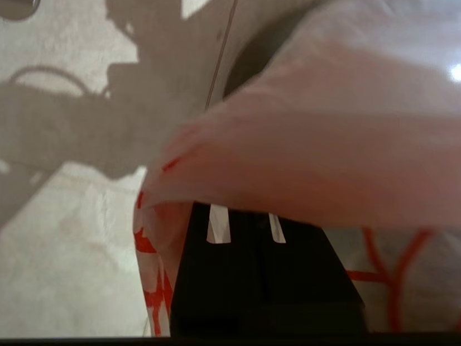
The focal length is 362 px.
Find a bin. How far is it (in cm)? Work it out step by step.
Location: (263, 53)
Opposite edges: (223, 92), (297, 7)
Apparent span = sqrt((297 - 223)^2 + (92 - 7)^2) = 113 px
Physical span: about 11.3 cm
Distance = focal length * physical span / apparent span = 362 * 11.3 / 113 = 36.2 cm
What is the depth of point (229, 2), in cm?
36.6
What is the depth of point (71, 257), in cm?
45.2
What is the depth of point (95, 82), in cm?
39.3
